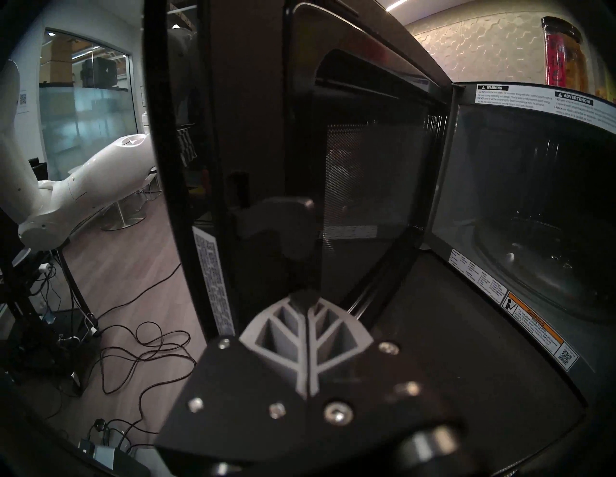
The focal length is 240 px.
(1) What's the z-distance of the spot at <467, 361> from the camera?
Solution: ~235 mm.
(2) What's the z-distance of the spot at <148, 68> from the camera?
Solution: ~78 mm.
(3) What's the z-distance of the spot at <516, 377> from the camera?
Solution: ~203 mm.
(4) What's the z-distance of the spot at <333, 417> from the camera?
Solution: ~48 mm.
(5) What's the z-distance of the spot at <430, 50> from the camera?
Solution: ~770 mm.
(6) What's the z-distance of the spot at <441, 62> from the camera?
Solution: ~730 mm.
